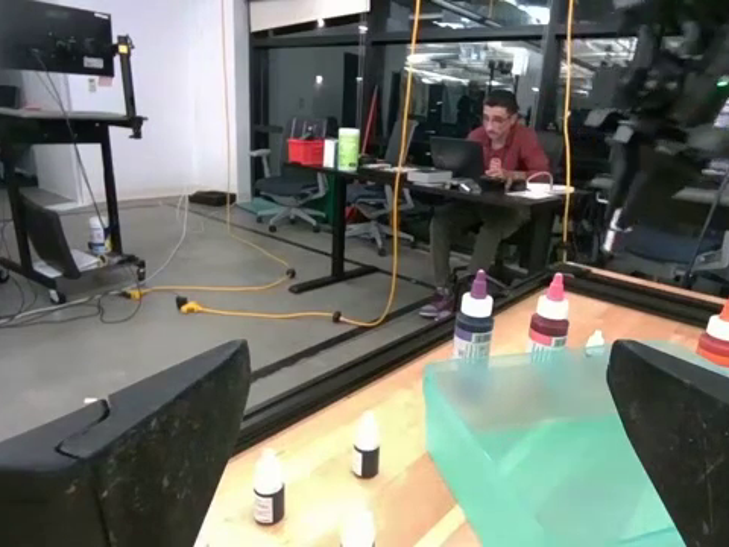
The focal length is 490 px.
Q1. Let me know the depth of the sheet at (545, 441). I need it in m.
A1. 0.39

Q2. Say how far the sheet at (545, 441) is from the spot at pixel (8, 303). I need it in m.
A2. 2.86

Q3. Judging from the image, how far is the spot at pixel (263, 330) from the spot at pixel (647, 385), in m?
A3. 2.33

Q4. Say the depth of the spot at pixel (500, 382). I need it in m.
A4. 0.37

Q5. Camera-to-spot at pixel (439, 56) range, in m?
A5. 3.62

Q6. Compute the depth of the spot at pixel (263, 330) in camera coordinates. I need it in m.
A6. 2.35

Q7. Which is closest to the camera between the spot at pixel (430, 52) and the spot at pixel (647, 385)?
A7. spot at pixel (647, 385)

